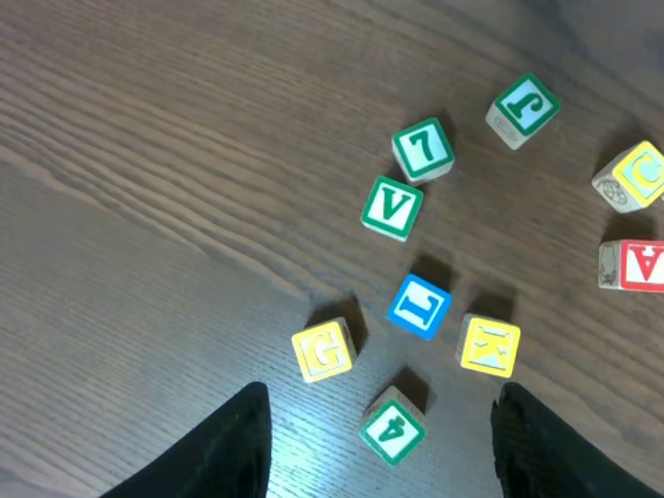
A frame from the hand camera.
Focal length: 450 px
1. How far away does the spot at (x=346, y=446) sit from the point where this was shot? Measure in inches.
The spot at (x=346, y=446) sits about 11.5 inches away.
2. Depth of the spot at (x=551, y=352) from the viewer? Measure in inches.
Looks like 10.8 inches.
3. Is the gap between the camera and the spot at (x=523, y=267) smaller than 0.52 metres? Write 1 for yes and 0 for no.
1
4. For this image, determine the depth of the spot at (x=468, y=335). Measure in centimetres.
It's roughly 25.5 centimetres from the lens.
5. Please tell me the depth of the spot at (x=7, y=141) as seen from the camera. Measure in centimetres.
I'd estimate 34.2 centimetres.
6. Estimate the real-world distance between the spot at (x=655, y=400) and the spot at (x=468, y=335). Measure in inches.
Roughly 5.3 inches in a straight line.
